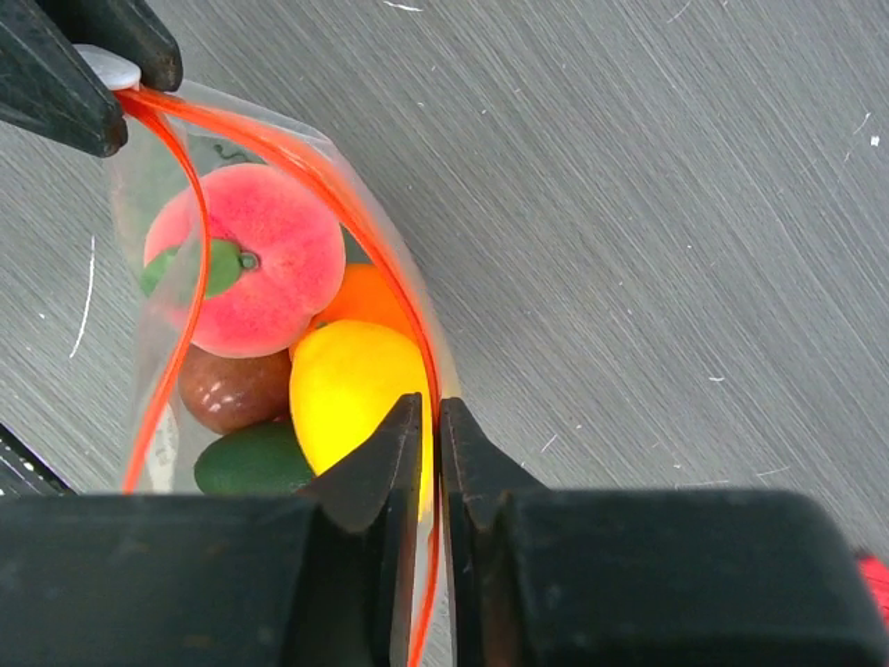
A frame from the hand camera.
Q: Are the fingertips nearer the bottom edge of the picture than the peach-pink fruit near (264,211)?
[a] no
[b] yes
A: [b]
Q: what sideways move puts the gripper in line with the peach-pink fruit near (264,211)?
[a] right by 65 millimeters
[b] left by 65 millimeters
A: [b]
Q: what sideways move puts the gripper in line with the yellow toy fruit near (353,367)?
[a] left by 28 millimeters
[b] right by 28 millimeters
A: [a]
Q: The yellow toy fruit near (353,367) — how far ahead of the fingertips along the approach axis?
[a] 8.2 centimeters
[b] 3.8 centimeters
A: [b]
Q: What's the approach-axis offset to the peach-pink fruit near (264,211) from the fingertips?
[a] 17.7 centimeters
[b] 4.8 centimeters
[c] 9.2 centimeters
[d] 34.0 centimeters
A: [c]
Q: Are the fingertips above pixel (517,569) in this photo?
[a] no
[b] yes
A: [b]
